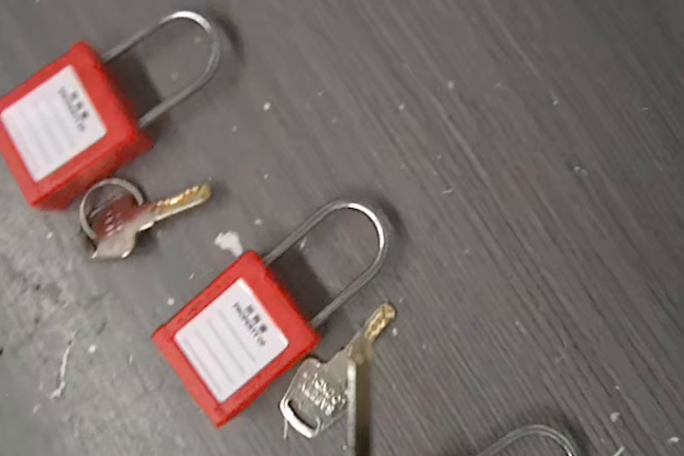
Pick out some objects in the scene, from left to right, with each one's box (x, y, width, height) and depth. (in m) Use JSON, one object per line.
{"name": "metal key", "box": [88, 184, 123, 76], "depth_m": 0.262}
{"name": "red padlock", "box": [153, 200, 238, 228], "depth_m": 0.240}
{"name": "metal key", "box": [280, 303, 117, 136], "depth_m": 0.256}

